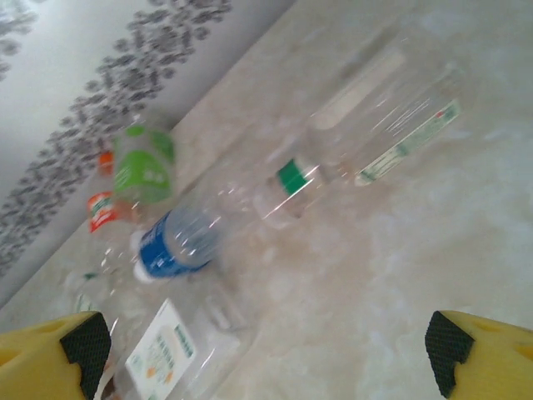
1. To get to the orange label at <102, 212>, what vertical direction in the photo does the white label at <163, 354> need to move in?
up
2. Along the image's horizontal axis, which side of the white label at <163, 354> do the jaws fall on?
right
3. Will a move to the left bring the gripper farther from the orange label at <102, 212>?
no
